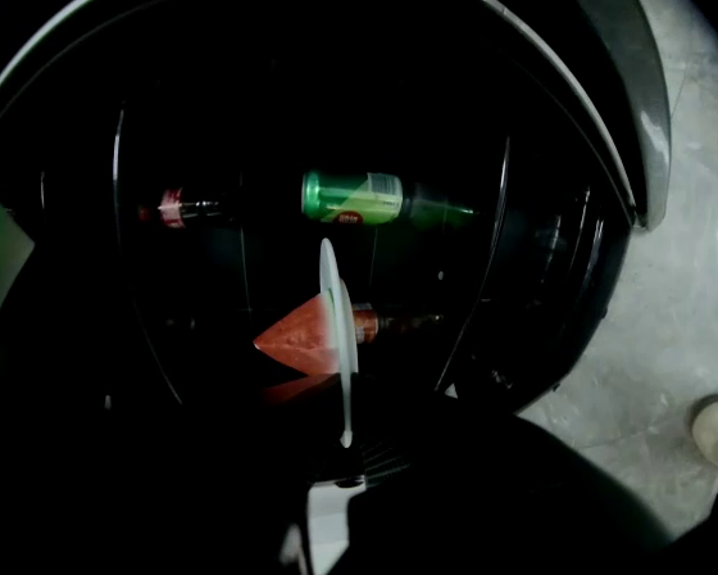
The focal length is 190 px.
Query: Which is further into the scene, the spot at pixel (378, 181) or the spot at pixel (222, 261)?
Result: The spot at pixel (222, 261)
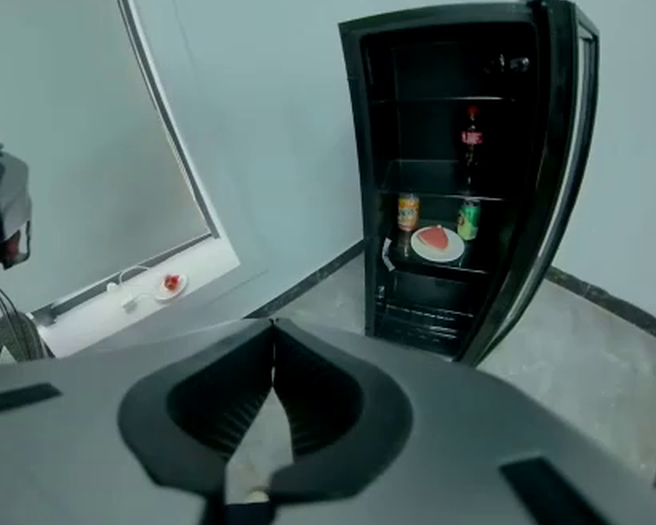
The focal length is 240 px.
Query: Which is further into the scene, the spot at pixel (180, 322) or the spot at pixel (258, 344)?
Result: The spot at pixel (180, 322)
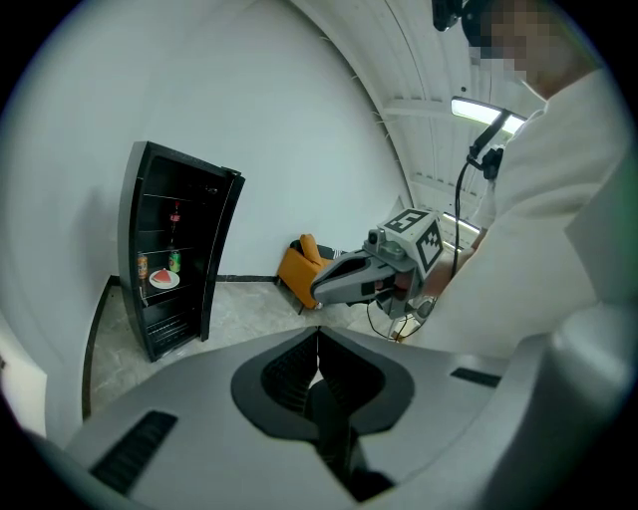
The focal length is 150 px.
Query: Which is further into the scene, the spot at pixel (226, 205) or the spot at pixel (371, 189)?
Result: The spot at pixel (371, 189)
